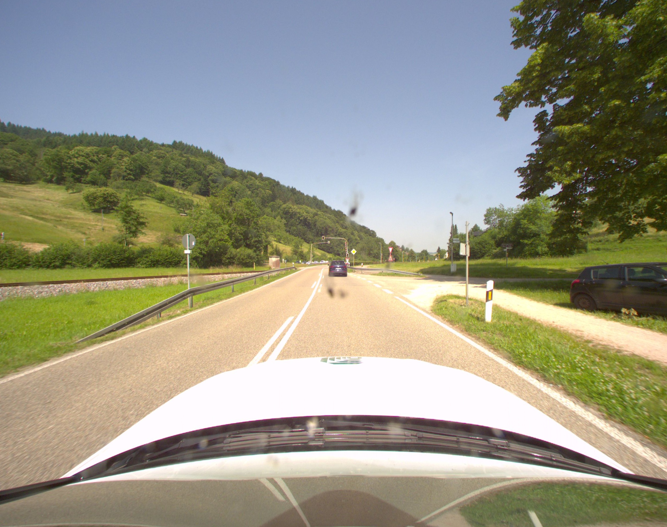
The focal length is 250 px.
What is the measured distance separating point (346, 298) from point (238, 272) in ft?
90.3

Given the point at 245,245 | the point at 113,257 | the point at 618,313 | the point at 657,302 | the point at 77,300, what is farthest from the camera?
the point at 245,245

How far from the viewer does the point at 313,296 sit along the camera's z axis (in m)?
11.4

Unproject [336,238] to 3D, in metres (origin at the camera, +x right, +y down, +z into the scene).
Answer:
(0.53, -4.76, 48.86)

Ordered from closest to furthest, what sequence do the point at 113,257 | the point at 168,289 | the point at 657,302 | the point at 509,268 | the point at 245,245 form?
the point at 657,302 < the point at 168,289 < the point at 509,268 < the point at 113,257 < the point at 245,245

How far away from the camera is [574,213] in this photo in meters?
13.7

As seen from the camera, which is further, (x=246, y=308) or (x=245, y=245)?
(x=245, y=245)

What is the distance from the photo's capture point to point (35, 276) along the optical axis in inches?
1051

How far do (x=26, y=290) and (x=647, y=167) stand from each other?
100ft

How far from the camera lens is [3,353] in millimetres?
5379

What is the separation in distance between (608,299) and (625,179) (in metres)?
5.31

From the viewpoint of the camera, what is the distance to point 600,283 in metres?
7.38

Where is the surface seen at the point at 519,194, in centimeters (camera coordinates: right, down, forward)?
(1109, -406, 1494)

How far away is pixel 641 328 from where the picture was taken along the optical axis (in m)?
5.69

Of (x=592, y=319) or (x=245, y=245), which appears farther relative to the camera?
(x=245, y=245)

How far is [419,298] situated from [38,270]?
44394mm

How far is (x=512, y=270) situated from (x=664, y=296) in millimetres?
16975

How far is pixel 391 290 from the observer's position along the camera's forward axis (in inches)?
518

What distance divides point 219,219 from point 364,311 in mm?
53920

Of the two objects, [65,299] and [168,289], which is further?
[168,289]

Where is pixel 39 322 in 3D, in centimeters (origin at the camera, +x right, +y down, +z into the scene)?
(-998, 197, 881)

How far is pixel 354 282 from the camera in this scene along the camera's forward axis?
59.2 feet

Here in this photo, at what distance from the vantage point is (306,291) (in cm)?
1314
